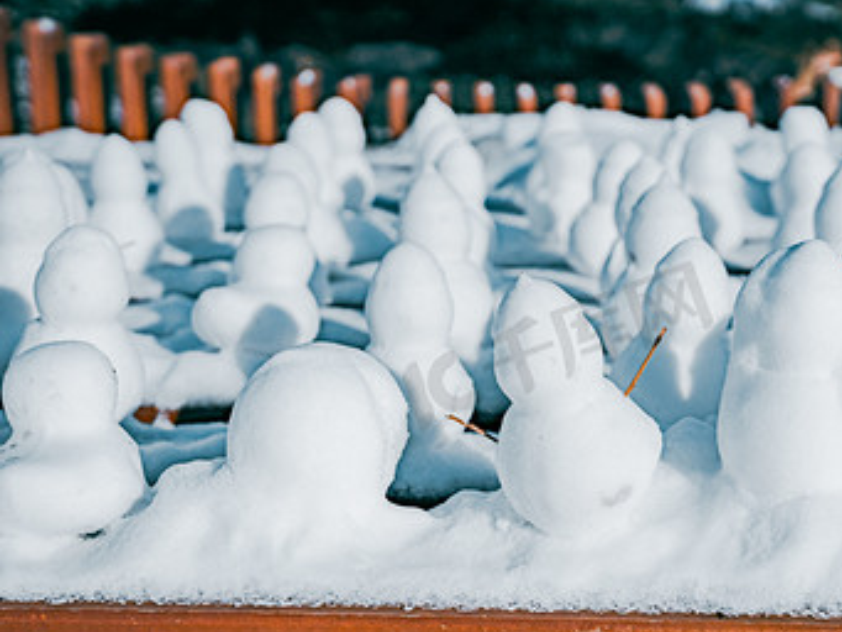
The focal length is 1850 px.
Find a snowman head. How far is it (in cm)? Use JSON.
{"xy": [544, 341], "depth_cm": 136.5}
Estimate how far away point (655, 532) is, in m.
1.388
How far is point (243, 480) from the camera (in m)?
1.403
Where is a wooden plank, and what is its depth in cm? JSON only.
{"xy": [43, 72], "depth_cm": 364.7}
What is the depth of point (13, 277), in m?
1.938
